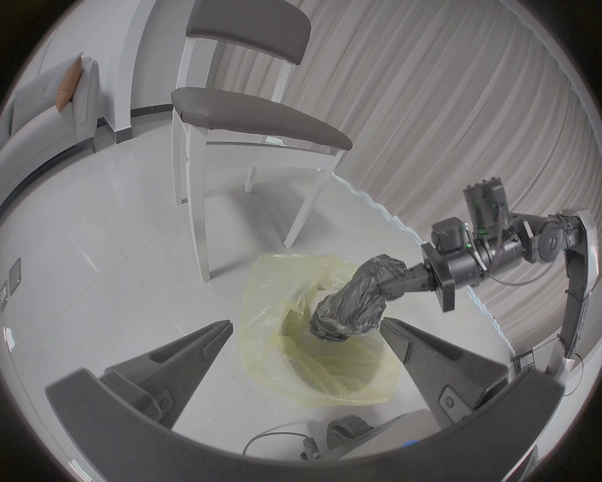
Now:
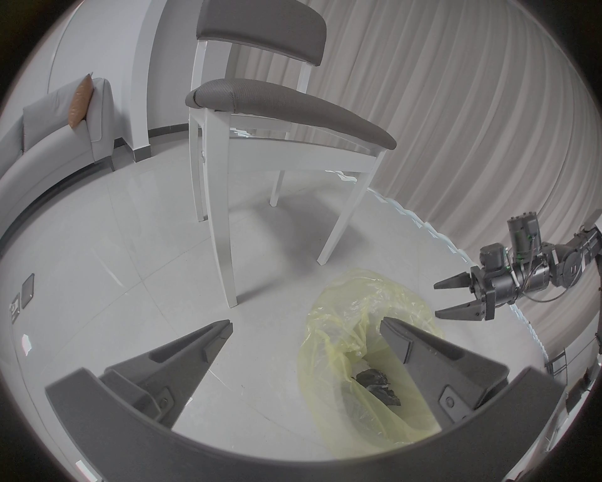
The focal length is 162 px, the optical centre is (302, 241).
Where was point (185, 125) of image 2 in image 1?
[167, 107]
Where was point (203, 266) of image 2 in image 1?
[180, 246]
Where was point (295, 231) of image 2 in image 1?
[266, 216]
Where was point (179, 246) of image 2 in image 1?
[159, 227]
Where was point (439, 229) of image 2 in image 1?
[407, 222]
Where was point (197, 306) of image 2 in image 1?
[175, 281]
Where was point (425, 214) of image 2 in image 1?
[394, 208]
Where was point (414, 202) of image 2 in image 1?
[384, 196]
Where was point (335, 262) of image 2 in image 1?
[300, 245]
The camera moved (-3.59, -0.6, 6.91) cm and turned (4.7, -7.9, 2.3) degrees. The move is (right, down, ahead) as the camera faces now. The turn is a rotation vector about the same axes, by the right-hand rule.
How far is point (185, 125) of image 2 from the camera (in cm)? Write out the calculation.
Same point in image 1: (167, 107)
Lens distortion: too large to triangulate
Estimated depth ~ 138.6 cm
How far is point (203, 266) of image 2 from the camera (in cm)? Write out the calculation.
Same point in image 1: (180, 246)
Lens distortion: too large to triangulate
Estimated depth ~ 44.2 cm
